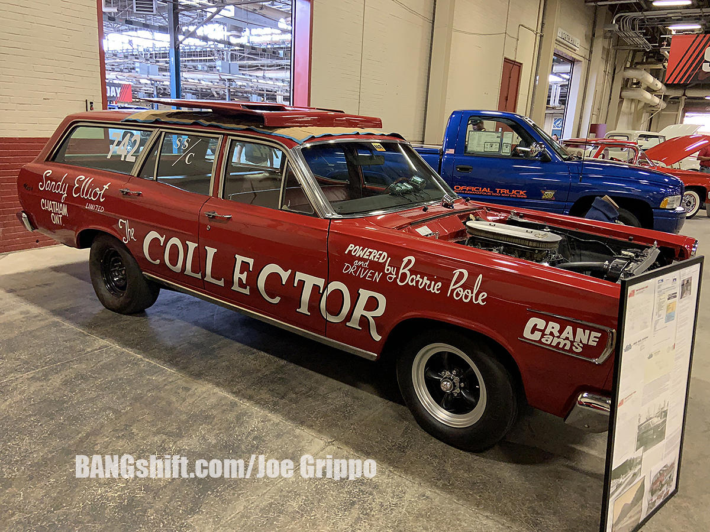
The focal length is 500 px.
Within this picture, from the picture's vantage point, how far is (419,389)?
2.92 meters

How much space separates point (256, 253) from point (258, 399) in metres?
0.95

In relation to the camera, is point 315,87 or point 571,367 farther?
point 315,87

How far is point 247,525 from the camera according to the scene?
7.38ft

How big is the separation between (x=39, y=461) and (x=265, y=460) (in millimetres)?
1162

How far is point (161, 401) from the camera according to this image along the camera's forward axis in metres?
3.18

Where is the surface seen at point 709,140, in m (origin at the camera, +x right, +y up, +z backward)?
(8.53, 3.02, -12.09)

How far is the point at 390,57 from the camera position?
37.1 feet

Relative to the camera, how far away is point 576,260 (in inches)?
133

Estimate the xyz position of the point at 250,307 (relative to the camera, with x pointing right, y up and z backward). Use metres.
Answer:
(-0.72, -0.29, -3.48)

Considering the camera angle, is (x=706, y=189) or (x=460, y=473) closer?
(x=460, y=473)

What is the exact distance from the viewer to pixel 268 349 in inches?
156

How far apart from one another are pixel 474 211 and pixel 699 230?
362 inches

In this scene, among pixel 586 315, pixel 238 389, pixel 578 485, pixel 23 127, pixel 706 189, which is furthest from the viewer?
pixel 706 189

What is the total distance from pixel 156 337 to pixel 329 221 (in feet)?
6.51

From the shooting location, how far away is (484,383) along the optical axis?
2.60m

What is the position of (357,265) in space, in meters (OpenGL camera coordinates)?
(0.01, 0.00, -2.85)

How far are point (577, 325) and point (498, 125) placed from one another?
543 cm

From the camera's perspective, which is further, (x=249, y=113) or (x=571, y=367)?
(x=249, y=113)

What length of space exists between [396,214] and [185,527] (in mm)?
2071

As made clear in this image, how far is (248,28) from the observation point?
48.0ft

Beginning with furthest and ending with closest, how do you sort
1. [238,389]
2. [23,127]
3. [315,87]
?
1. [315,87]
2. [23,127]
3. [238,389]

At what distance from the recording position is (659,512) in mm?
2428
